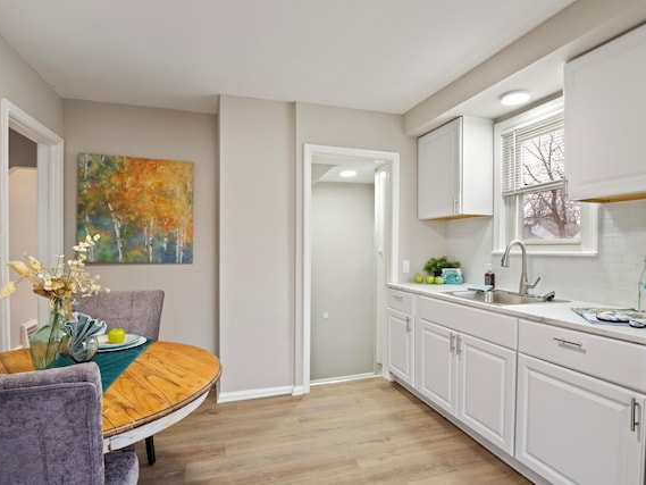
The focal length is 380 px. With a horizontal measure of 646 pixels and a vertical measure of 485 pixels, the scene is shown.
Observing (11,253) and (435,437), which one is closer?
(435,437)

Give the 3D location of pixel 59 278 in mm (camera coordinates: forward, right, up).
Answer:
(1466, -1010, -139)

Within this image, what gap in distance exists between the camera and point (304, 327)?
3219 millimetres

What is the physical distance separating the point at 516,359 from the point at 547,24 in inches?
70.8

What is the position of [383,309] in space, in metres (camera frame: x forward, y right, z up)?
(3.83, 0.61, -0.68)

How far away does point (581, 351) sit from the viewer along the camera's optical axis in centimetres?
163

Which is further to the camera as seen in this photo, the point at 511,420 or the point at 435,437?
the point at 435,437

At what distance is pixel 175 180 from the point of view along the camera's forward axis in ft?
11.3

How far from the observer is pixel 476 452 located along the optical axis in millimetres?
2292

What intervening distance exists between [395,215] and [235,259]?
148 centimetres

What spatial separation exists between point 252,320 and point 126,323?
109 centimetres

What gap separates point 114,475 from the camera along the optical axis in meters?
1.30

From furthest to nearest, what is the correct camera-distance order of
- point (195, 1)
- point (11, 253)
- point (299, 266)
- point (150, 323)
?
point (11, 253)
point (299, 266)
point (150, 323)
point (195, 1)

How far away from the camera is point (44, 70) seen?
8.84ft

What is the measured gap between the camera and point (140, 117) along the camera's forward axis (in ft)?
11.2

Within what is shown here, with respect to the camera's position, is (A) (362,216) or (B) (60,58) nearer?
(B) (60,58)

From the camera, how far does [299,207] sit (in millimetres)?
3208

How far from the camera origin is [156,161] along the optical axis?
133 inches

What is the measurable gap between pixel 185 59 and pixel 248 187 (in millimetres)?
1025

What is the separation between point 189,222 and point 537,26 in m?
2.94

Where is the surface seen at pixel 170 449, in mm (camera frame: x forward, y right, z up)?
(2357, -941, -1279)

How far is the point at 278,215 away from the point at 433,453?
2057 mm

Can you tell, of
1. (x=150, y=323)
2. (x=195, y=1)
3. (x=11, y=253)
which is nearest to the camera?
(x=195, y=1)
